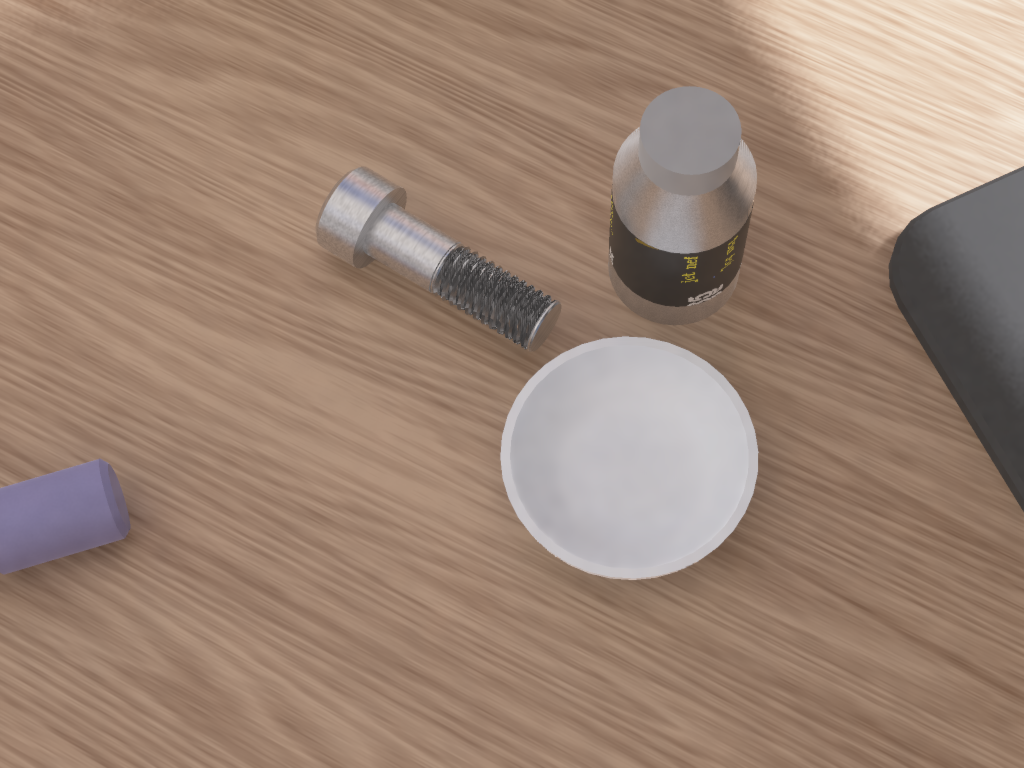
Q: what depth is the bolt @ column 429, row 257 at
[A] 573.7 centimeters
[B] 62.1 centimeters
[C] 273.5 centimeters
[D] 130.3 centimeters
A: [B] 62.1 centimeters
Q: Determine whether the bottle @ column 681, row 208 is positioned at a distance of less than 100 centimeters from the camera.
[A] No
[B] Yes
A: [B] Yes
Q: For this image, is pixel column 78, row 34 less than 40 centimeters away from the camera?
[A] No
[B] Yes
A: [A] No
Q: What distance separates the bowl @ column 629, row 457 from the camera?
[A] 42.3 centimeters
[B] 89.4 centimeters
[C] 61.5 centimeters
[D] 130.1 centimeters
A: [C] 61.5 centimeters
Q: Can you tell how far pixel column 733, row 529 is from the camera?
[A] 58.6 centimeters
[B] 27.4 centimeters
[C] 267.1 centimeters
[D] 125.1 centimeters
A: [A] 58.6 centimeters
